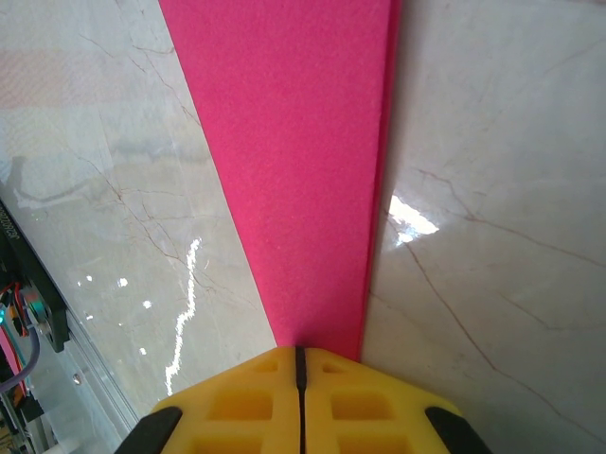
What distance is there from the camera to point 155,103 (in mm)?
105

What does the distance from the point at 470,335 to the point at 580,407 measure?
0.66 inches

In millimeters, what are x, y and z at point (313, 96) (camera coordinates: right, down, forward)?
(3, -23, 64)

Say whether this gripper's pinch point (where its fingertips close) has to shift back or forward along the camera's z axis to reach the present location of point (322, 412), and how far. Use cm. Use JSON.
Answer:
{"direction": "back", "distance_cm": 3.1}

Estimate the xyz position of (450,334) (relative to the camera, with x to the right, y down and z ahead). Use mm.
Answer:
(26, 18, 64)

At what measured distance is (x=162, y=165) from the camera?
0.113 m

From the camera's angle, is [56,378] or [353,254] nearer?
[353,254]

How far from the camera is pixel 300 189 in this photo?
73 mm

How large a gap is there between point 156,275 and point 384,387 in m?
0.102

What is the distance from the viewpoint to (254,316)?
10.4 centimetres

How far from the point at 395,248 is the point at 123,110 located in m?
0.100

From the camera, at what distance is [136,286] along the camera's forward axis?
0.523 feet

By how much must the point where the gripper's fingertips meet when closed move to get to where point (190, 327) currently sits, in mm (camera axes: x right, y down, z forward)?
(-41, 1, 43)

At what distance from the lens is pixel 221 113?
82mm

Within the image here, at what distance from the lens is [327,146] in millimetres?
66

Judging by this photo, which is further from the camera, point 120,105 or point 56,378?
point 56,378

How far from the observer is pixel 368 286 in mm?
73

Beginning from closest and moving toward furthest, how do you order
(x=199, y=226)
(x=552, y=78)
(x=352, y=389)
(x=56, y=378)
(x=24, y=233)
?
(x=552, y=78)
(x=352, y=389)
(x=199, y=226)
(x=24, y=233)
(x=56, y=378)

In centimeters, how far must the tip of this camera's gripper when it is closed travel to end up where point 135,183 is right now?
8.5

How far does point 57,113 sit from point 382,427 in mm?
176

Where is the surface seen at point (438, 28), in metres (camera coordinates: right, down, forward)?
(0.019, -0.027, 0.051)

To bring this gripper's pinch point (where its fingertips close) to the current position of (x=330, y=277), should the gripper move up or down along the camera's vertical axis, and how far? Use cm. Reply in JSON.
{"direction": "up", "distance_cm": 2.5}

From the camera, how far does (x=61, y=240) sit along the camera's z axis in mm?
224

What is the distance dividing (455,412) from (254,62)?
0.072 metres

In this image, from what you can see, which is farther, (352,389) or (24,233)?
(24,233)

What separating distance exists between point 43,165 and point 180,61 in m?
0.156

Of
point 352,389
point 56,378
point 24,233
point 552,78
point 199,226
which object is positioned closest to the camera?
point 552,78
